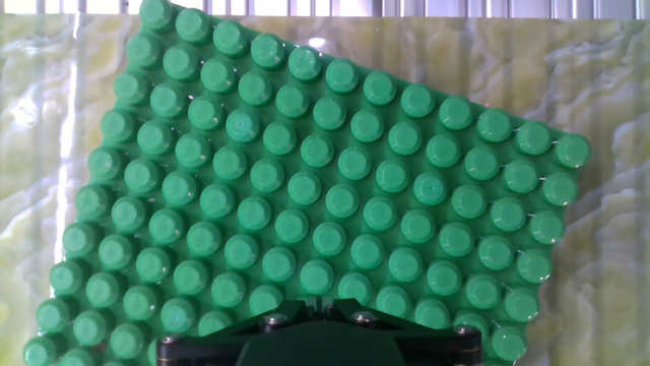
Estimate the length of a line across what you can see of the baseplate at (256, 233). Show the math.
Actual size ≈ 36.5 cm
Opposite edges: (91, 179), (527, 323)
Apparent size = √((527 − 91)² + (323 − 179)²) = 459 px
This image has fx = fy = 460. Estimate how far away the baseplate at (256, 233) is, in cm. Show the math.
Depth = focal length × actual size / apparent size = 460 × 36.5 / 459 = 36.6 cm
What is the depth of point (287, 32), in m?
0.431
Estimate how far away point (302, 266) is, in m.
0.368
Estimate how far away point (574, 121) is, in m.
0.426
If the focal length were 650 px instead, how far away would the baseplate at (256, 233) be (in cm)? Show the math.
Depth = focal length × actual size / apparent size = 650 × 36.5 / 459 = 51.7 cm
